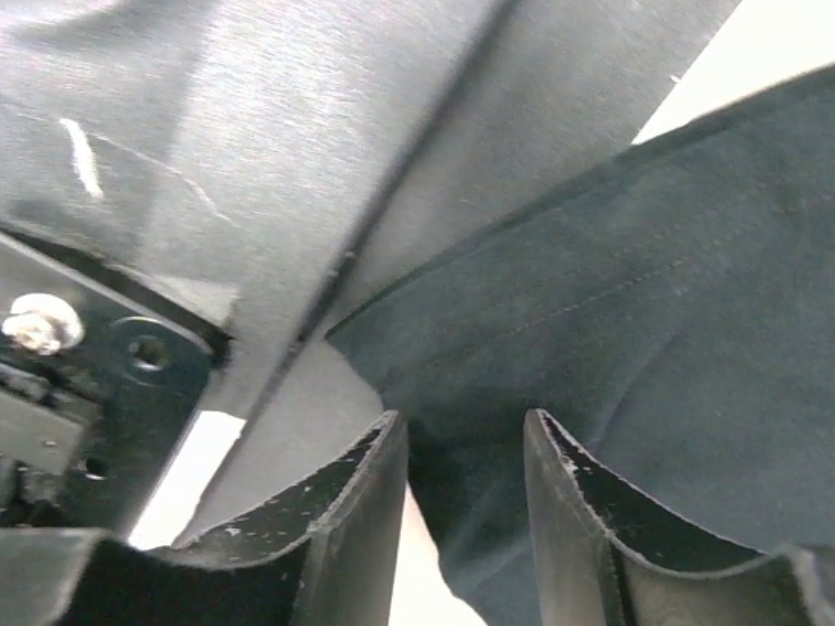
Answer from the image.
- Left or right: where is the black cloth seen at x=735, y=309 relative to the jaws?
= right
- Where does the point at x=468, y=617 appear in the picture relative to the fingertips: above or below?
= below
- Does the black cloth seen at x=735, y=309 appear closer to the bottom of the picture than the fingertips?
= no
